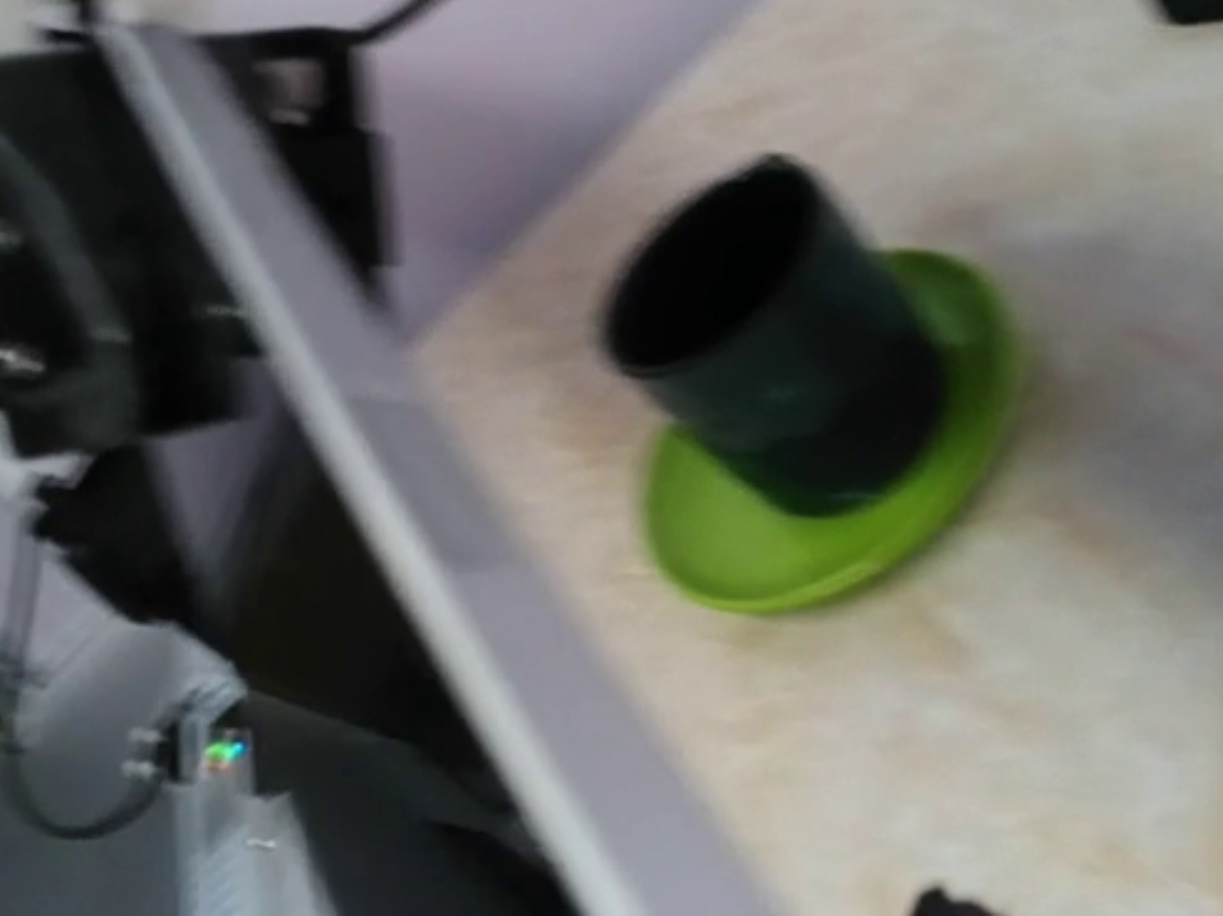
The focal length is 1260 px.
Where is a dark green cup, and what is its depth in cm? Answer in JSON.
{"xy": [768, 370], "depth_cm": 35.7}
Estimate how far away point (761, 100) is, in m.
0.644
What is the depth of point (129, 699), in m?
0.712
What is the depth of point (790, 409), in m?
0.365
